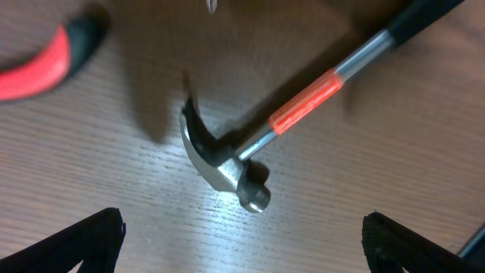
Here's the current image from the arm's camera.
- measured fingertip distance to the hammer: 32 mm.
